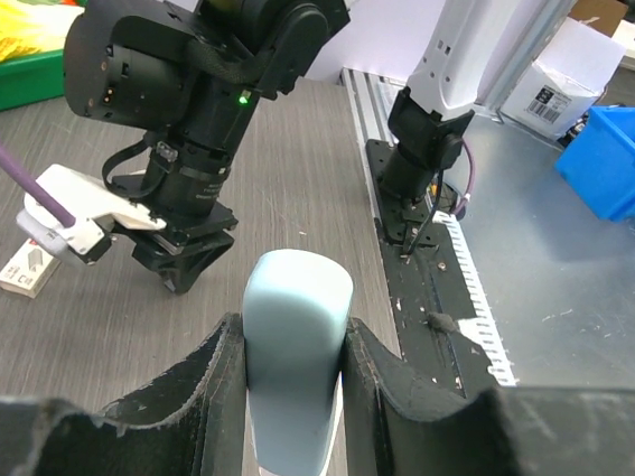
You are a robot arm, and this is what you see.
- the cardboard box width, estimated (cm): 12.2
- less depth (the blue bin vs the stapler): stapler
- measured depth of the cardboard box (cm): 73.8
